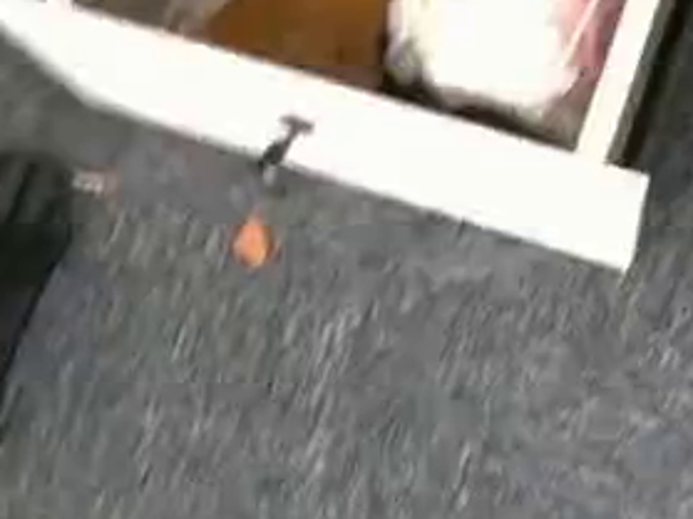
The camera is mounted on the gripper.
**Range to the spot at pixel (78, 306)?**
74.6 cm

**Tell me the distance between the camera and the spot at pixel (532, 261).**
67.5 cm

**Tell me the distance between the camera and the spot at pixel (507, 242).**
68.2 cm

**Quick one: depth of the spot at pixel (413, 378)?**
67.8 cm

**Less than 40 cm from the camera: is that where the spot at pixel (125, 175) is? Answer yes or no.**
no

